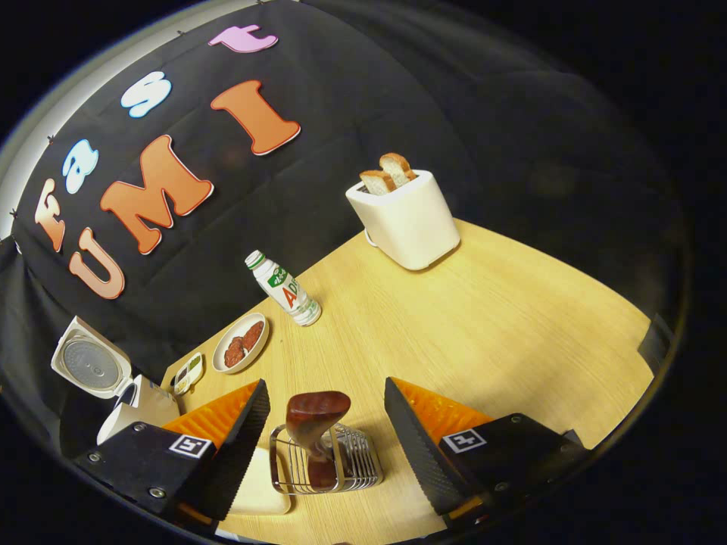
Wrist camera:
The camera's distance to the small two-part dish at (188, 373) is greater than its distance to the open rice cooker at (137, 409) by 0.29 meters.
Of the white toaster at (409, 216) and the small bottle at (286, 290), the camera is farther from the small bottle.
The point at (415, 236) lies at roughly 0.40 meters from the camera.
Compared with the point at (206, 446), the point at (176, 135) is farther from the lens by 0.41 meters.
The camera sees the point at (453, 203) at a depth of 0.82 meters.
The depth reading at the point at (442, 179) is 0.78 meters.
